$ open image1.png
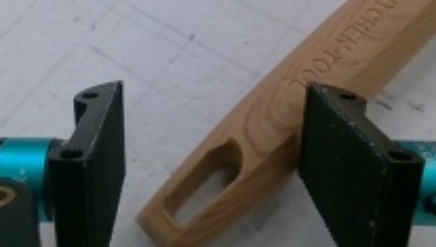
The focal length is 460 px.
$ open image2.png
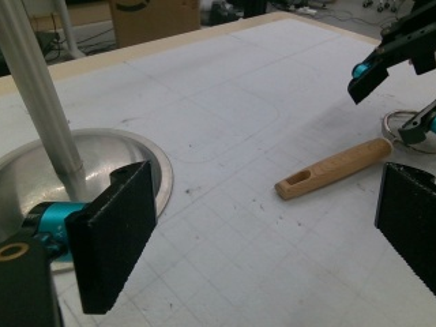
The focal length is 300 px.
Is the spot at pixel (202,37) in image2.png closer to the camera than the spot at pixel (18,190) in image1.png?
no
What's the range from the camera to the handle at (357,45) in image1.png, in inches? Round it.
4 in
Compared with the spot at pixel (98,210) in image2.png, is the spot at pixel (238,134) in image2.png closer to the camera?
no
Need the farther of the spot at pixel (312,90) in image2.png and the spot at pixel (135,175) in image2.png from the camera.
the spot at pixel (312,90) in image2.png
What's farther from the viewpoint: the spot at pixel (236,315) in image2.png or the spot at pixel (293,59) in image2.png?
the spot at pixel (293,59) in image2.png
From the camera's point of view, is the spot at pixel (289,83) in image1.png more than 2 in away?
yes
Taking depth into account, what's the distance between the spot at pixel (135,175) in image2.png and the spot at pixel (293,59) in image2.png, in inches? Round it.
17 in
